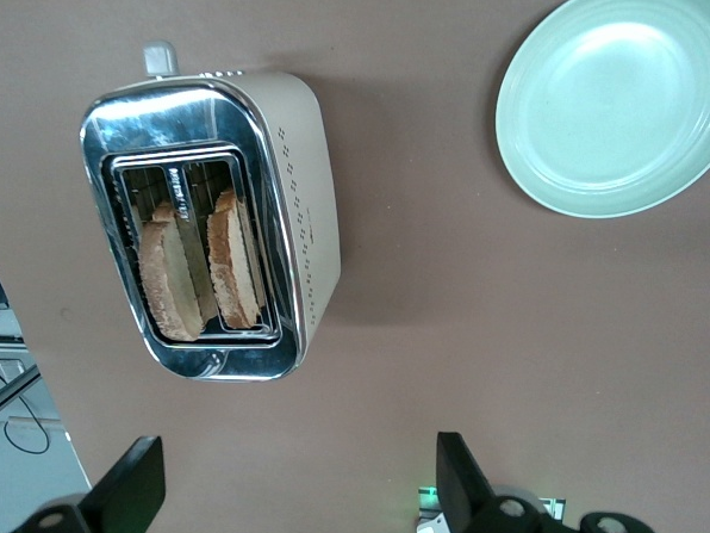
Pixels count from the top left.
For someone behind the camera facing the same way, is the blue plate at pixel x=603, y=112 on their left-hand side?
no
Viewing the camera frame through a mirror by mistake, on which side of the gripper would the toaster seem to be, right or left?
right
